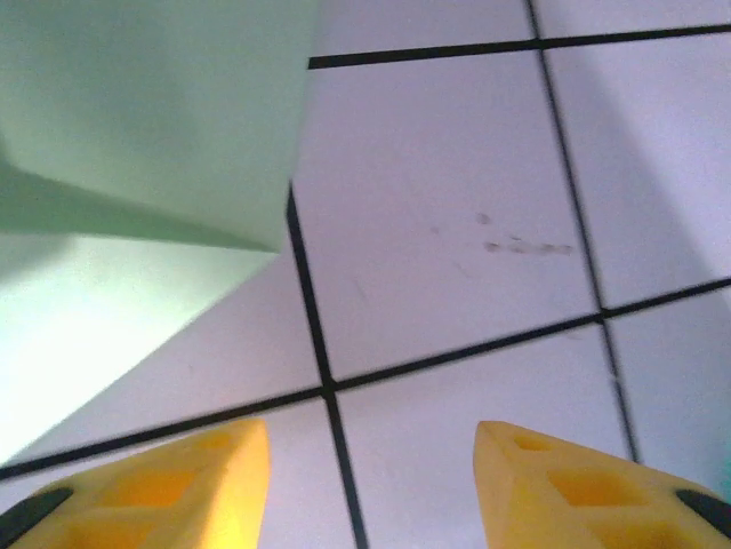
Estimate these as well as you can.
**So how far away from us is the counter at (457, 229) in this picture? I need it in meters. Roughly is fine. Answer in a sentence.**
The counter at (457, 229) lies at roughly 0.15 m from the camera.

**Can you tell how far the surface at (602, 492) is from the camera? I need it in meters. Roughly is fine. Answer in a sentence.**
The distance between the camera and the surface at (602, 492) comes out to 0.07 m.

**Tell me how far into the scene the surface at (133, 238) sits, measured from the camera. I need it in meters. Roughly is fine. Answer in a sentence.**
The surface at (133, 238) appears at a camera distance of 0.13 m.

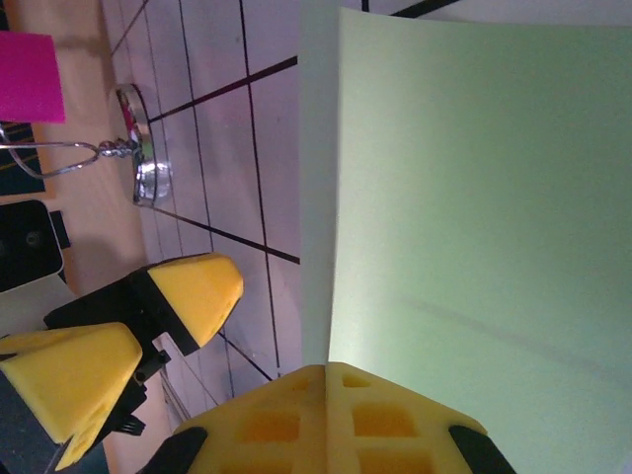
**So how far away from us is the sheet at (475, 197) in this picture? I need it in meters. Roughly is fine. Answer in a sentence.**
The sheet at (475, 197) lies at roughly 0.12 m from the camera.

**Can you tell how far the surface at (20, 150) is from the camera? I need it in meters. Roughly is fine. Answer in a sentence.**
The distance between the camera and the surface at (20, 150) comes out to 0.54 m.

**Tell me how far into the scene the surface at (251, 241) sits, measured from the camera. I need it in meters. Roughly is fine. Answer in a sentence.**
The surface at (251, 241) appears at a camera distance of 0.26 m.

